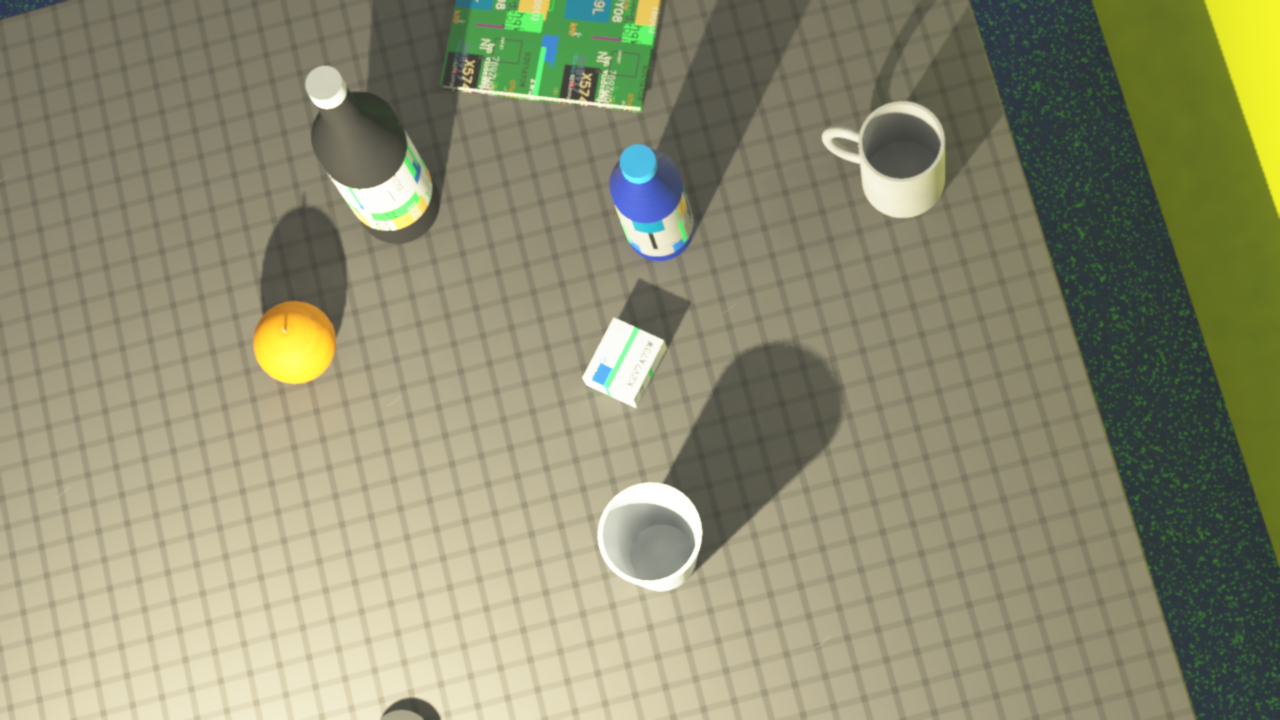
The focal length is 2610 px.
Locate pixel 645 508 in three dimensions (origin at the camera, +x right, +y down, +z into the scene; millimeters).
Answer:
(5, 127, 2236)

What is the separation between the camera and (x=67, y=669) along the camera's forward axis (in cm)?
230.6

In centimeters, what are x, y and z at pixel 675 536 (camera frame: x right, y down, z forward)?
(3.1, 15.4, 227.1)

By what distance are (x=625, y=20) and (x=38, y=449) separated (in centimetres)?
66.2

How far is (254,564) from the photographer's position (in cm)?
231.2

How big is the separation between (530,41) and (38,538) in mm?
634

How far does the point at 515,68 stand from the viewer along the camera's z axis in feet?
7.871

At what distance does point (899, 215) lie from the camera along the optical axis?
7.625 ft

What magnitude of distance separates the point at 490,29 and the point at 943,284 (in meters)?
0.483

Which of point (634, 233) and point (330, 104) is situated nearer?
point (330, 104)

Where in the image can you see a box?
(625, 362)

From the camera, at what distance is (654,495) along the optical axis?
7.250 ft

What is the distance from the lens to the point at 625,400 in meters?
2.303

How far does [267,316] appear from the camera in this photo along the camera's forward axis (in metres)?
2.311

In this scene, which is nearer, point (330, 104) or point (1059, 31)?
point (330, 104)

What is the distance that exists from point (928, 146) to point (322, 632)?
688mm

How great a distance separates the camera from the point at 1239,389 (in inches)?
111.85

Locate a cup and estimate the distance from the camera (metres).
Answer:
(651,536), 2.274 metres

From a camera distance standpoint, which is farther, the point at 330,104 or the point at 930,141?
the point at 930,141
